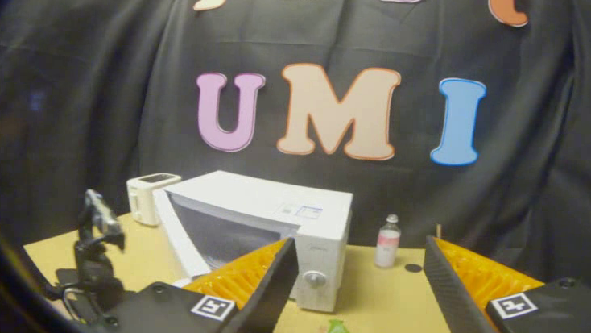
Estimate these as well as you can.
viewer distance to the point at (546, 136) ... 56 cm
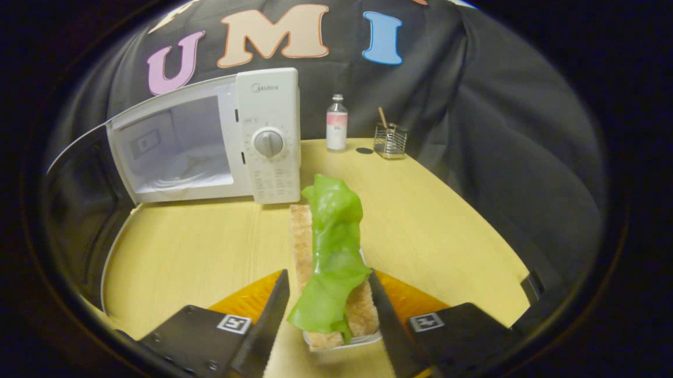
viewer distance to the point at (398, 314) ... 7 cm
